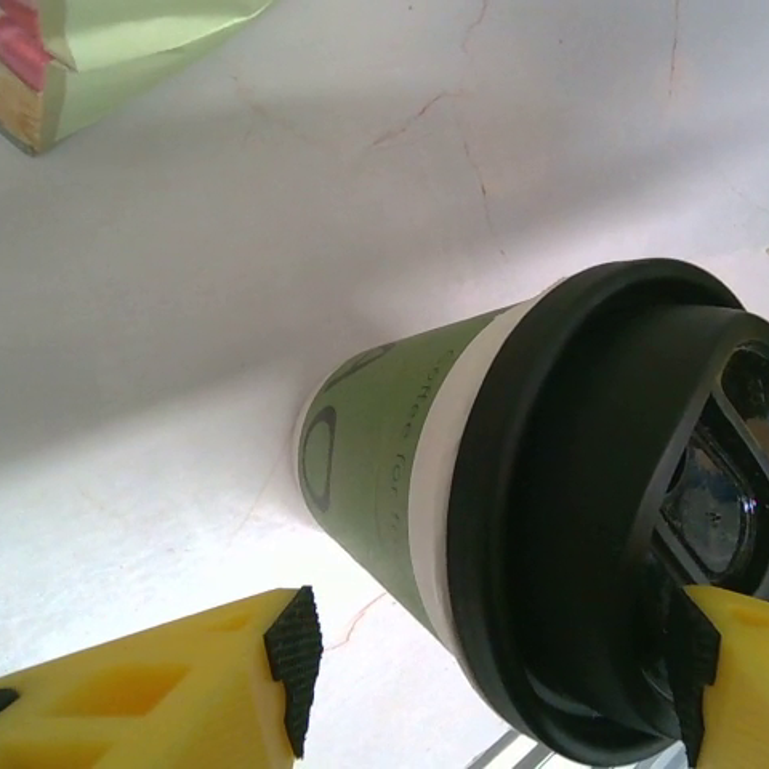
How far should you strafe to line up with the takeout coffee at pixel (386, 481)?
Left by 1.9 centimetres.

How far does the arm still need to advance before the fingertips are even with the takeout coffee at pixel (386, 481)?
Around 2.7 centimetres.

In the end effector frame, what up/down move lines me up with the takeout coffee at pixel (386, 481)?
Up by 0.6 centimetres.

